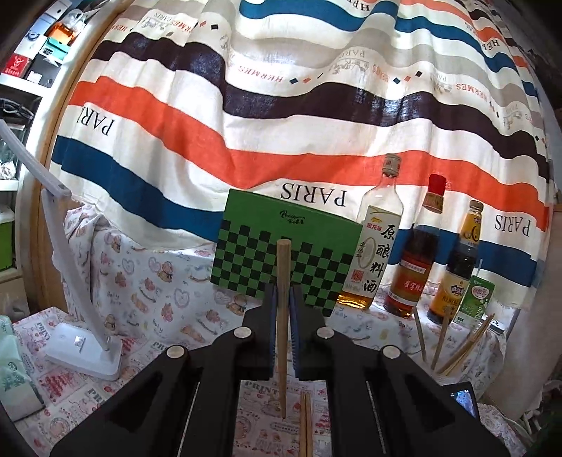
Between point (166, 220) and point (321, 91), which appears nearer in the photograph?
point (321, 91)

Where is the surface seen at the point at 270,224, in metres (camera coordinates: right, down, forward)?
(-0.011, -0.013, 0.261)

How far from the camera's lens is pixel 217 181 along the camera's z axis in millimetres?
326

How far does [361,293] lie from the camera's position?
0.317m

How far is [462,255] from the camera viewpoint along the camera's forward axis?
28.5 cm

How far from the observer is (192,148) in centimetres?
29.7

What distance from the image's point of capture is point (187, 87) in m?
0.257

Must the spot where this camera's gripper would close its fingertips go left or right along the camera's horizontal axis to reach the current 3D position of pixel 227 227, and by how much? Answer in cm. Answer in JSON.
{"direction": "left", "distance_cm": 6.7}

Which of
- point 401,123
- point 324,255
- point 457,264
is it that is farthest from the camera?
point 401,123

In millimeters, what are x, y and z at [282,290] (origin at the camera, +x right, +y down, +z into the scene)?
(2, 32, 123)

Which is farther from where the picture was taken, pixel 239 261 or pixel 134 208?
pixel 134 208

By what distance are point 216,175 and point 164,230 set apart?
133mm

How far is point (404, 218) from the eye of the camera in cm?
32.4

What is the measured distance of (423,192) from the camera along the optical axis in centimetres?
31.1

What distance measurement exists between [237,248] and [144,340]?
0.256 meters

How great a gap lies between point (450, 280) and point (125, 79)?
731 mm

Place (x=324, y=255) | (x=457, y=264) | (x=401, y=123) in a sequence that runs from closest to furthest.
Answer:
(x=324, y=255), (x=457, y=264), (x=401, y=123)

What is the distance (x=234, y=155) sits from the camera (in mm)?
327

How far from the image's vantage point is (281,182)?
0.378 m

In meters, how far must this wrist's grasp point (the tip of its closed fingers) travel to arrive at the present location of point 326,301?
0.162

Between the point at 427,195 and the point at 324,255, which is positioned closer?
the point at 324,255

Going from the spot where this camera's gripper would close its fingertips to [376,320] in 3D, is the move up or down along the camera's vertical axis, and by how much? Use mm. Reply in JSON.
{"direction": "down", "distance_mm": 99}

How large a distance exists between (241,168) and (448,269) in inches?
16.34

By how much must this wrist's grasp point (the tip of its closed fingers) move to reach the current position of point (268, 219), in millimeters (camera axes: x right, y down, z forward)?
(-14, -54, 130)

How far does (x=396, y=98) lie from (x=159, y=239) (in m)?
0.522

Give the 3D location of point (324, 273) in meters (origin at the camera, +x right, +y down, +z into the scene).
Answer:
(0.056, 0.048, 0.264)

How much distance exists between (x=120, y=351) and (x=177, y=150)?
0.318 meters
